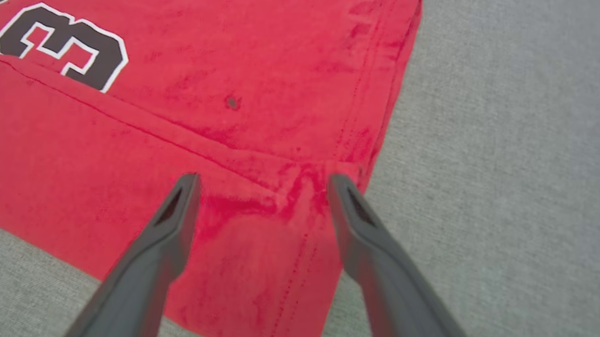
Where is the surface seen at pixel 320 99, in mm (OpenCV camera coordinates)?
(11, -38, 177)

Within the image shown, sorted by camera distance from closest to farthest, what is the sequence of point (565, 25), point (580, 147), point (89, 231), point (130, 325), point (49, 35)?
1. point (130, 325)
2. point (89, 231)
3. point (49, 35)
4. point (580, 147)
5. point (565, 25)

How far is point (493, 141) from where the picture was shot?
189 millimetres

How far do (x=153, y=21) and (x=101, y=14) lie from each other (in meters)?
0.033

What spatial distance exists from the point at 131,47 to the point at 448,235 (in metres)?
0.197

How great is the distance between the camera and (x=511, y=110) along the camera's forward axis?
0.199 m

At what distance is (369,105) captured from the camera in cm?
17.9

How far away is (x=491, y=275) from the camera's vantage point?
6.47 inches

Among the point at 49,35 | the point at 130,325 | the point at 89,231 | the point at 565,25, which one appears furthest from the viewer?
the point at 565,25

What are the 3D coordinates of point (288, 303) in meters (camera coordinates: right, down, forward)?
(-0.005, 0.059, 0.142)

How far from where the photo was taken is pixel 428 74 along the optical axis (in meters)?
0.198

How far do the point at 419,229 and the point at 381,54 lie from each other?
100 mm

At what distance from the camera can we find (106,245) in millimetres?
139

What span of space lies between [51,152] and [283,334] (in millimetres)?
143

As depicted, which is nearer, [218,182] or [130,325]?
[130,325]

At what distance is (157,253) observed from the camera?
0.240ft

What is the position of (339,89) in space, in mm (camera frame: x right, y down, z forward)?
(21, -44, 181)

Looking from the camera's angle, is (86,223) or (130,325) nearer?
(130,325)

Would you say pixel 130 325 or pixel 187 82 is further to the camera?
pixel 187 82

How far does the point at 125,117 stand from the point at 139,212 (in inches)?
2.04

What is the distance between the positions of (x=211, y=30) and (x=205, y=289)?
0.471 feet

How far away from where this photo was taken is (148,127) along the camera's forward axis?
158mm

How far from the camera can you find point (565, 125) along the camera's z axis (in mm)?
202
